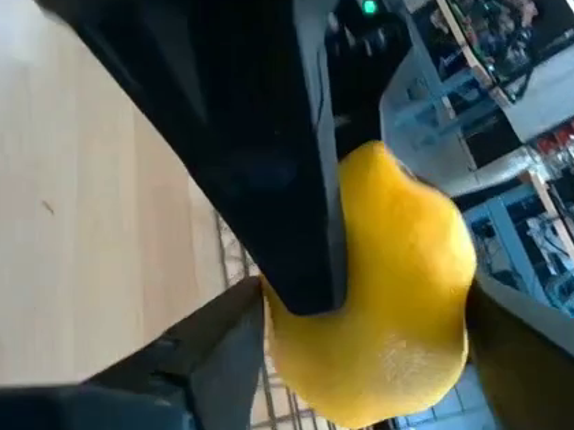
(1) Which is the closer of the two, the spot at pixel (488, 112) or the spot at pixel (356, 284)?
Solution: the spot at pixel (356, 284)
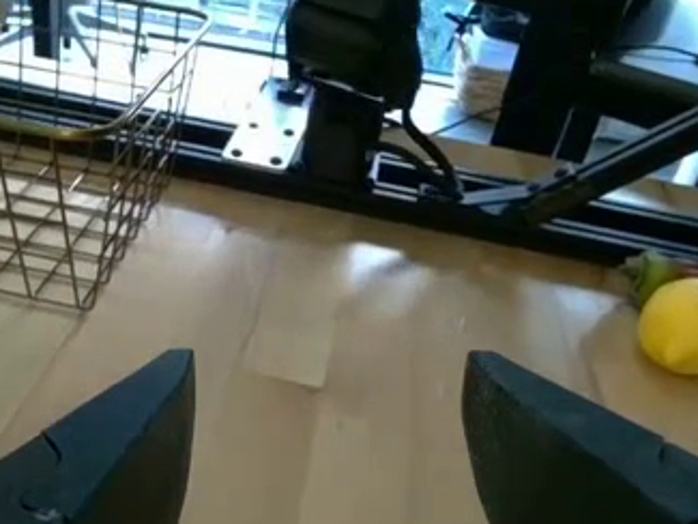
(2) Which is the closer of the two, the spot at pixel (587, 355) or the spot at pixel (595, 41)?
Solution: the spot at pixel (587, 355)
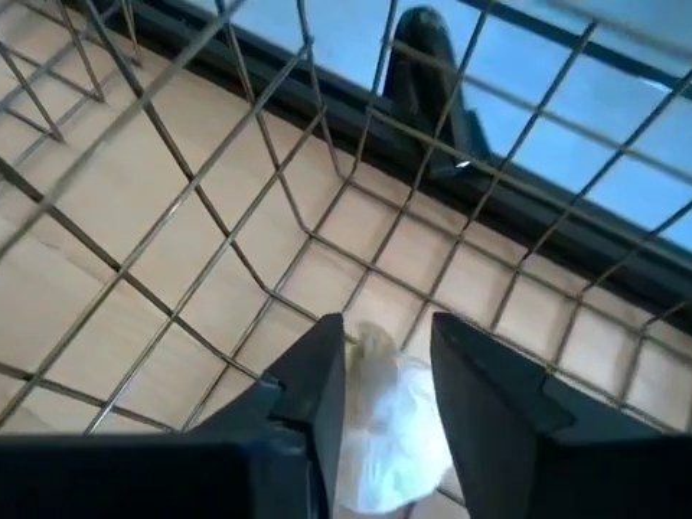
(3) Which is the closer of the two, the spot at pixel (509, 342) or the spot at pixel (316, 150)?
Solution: the spot at pixel (509, 342)
